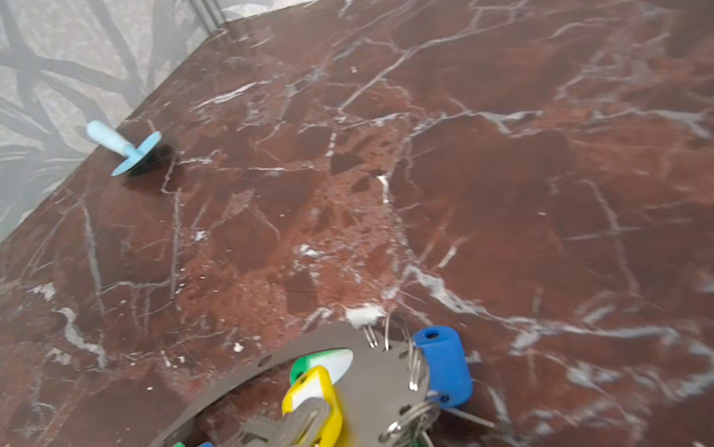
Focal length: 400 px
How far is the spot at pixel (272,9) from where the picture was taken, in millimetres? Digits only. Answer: 678
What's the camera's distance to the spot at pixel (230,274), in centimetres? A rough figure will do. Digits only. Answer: 27
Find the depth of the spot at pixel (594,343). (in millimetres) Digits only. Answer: 166
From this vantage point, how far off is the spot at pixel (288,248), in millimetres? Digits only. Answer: 269
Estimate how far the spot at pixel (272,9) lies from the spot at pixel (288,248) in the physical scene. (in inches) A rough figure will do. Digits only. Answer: 21
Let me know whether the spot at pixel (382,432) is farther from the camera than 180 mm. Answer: no
